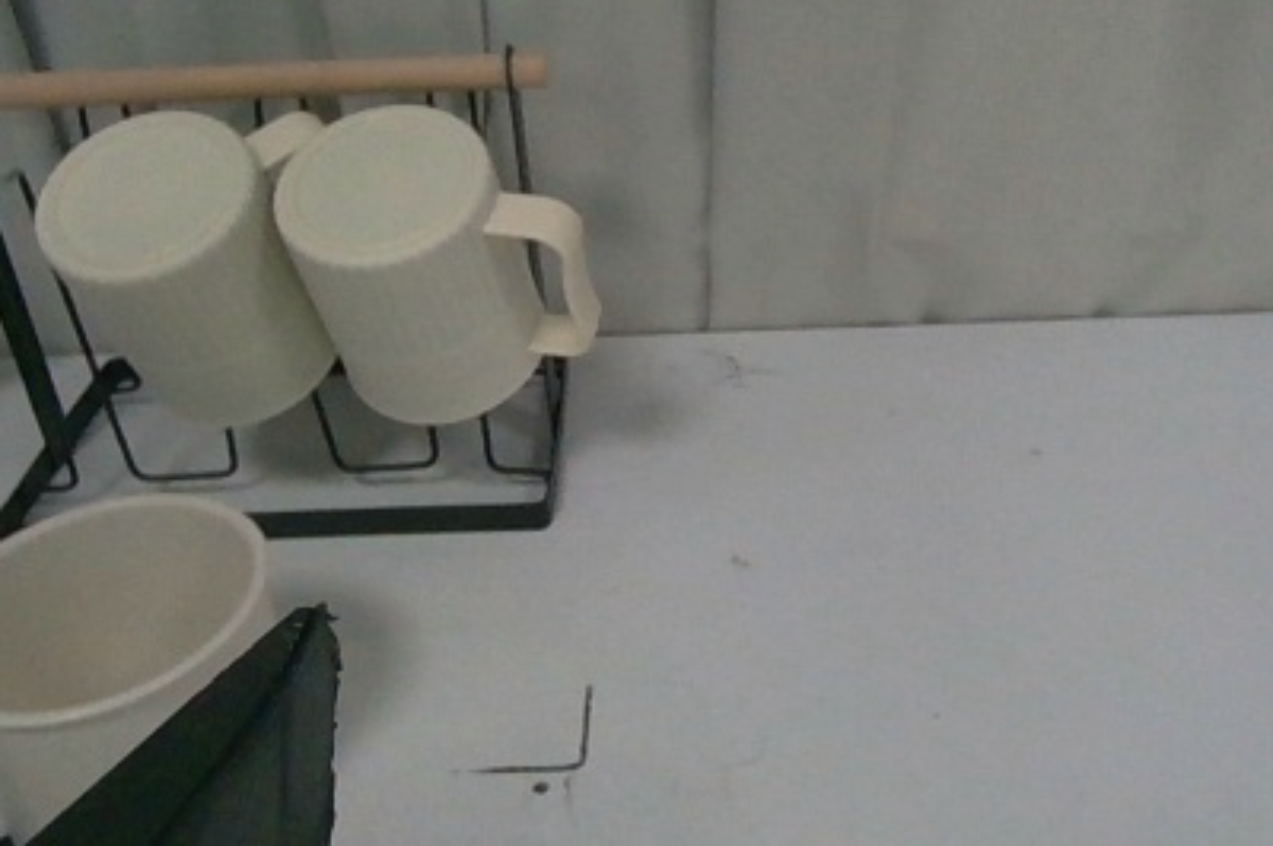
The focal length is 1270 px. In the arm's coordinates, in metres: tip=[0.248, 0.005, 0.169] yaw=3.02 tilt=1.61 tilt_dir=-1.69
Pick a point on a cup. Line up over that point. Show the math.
Cup: at (68, 666)
Spot straight below the gripper: below the image
Offset right in the image ≈ -0.217 m
Offset up in the image ≈ 0.224 m
Image right, in the arm's axes = (cos(yaw), sin(yaw)) = (cos(3.02), sin(3.02)) = (-0.993, 0.121)
Image up, in the arm's axes = (-sin(yaw), cos(yaw)) = (-0.121, -0.993)
Move = offset right × image right + offset up × image up = -0.217 × (-0.993, 0.121) + 0.224 × (-0.121, -0.993) = (0.188, -0.249) m
Goal = tip + move = (0.248, 0.005) + (0.188, -0.249) = (0.436, -0.244) m
Length of the move = √(0.188² + (-0.249)²) = 0.312 m
Lined up before moving (within 0.02 m)? 0.312 ≥ 0.02, so no
